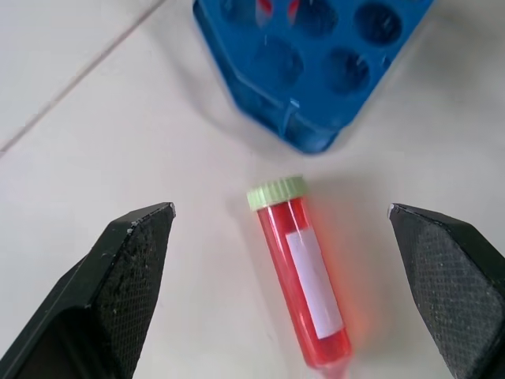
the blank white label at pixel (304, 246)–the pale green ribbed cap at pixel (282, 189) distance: 1.3 in
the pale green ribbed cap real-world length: 1.3 in
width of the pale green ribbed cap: 0.5 in
